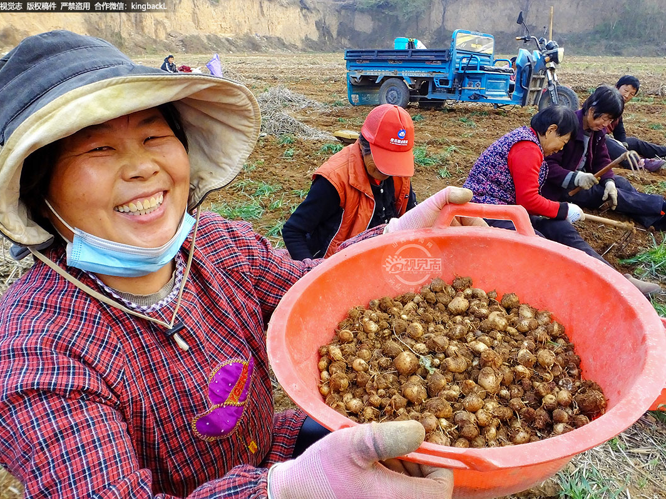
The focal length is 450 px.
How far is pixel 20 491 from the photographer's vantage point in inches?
74.7

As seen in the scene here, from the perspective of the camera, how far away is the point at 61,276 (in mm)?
1091

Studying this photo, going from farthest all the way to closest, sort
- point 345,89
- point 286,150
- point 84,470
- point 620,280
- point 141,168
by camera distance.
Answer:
1. point 345,89
2. point 286,150
3. point 620,280
4. point 141,168
5. point 84,470

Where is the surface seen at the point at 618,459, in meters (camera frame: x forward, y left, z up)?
(2.03, -1.28, -0.94)

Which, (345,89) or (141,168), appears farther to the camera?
(345,89)

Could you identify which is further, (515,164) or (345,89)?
(345,89)

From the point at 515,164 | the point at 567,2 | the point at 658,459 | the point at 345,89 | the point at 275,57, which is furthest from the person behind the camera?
the point at 567,2

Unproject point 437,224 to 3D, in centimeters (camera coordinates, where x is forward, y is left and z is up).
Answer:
(160, -37, 9)

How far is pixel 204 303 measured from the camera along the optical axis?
1.32 metres

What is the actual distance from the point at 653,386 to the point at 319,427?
1.00 meters

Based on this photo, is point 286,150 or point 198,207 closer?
point 198,207

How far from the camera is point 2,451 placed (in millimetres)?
910

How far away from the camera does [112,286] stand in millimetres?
1169

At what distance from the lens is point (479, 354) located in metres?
1.38

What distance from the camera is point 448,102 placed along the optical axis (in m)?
12.1

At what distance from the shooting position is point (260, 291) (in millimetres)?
1535

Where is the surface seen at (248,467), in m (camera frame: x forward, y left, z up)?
(1.02, 0.19, -0.50)

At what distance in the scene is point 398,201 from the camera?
298 cm

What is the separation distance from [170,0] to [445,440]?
1512 inches

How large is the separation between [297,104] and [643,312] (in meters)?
10.2

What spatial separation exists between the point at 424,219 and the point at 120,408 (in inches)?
44.8

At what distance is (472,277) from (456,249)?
134 mm

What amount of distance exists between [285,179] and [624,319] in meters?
4.83
